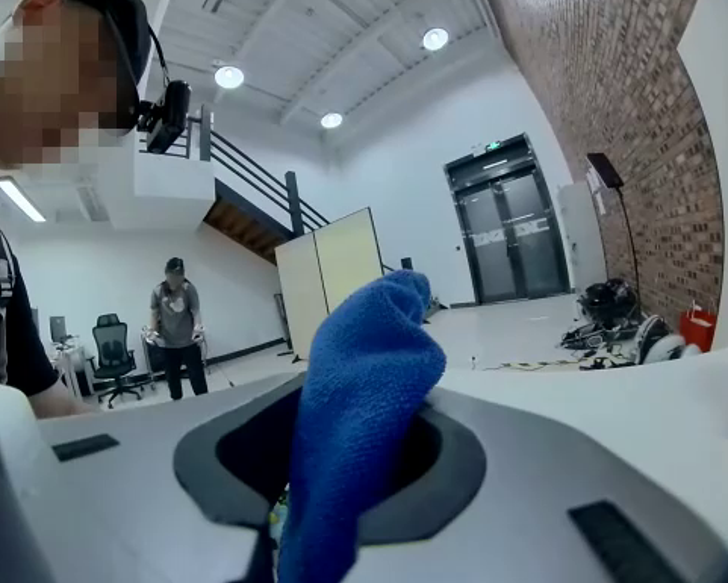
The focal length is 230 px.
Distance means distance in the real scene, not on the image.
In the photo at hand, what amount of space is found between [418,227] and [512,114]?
3.31 metres

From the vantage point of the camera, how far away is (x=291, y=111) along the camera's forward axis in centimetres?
461.1

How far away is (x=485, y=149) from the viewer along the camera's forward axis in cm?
413.5

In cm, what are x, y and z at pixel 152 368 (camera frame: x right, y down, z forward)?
(-330.1, 135.8, 269.4)

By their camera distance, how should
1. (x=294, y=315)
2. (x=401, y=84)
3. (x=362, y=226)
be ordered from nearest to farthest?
(x=362, y=226)
(x=294, y=315)
(x=401, y=84)

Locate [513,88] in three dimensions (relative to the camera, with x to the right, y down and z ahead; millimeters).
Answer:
(3372, -4118, 3342)

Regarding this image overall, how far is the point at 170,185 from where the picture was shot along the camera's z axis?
2.21 m

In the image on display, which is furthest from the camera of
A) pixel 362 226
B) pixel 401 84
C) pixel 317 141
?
pixel 317 141

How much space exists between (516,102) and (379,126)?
3422mm

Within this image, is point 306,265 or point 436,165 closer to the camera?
point 306,265

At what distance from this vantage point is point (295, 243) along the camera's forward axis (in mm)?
3289

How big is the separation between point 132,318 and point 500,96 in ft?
27.23

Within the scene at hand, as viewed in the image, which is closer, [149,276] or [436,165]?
[149,276]

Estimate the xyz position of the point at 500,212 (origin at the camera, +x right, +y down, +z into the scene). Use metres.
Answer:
(2.946, -1.593, 4.398)

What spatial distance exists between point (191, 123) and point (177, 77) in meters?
1.60

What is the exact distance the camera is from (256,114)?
4191 mm

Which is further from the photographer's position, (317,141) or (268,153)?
(317,141)

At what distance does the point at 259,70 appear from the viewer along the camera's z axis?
3.27m

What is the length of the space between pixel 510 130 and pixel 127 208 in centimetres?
697.2

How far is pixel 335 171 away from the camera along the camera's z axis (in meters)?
6.15

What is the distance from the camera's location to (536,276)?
424.1 cm

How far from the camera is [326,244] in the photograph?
2.98 m

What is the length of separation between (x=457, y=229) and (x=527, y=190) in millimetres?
1700
